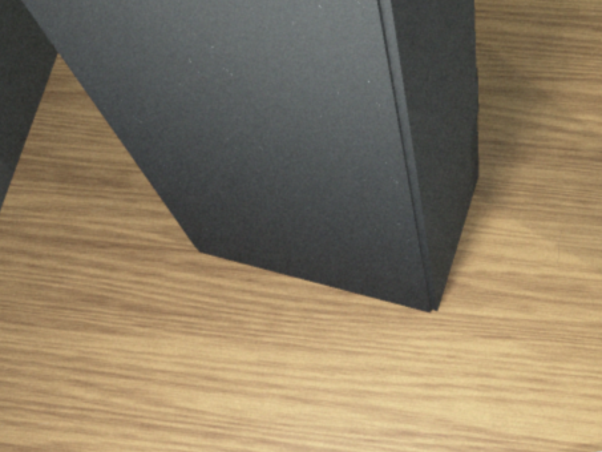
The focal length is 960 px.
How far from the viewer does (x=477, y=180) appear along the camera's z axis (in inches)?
38.24

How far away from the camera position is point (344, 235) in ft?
2.663

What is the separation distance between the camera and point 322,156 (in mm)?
684

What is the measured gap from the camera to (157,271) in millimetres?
994

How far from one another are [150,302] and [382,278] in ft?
0.807

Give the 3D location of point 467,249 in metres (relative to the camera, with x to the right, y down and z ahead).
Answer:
(0.165, 0.023, 0.943)

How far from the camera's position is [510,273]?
0.924 metres

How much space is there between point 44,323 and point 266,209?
0.304 m

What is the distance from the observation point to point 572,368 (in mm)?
874

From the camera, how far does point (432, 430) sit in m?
0.876

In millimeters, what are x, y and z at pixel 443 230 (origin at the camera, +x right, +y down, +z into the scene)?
(125, 4, 835)

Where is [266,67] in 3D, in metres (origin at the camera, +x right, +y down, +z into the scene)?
(-0.021, -0.098, 0.594)

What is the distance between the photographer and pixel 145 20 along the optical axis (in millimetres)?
595

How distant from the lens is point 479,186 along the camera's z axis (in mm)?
968
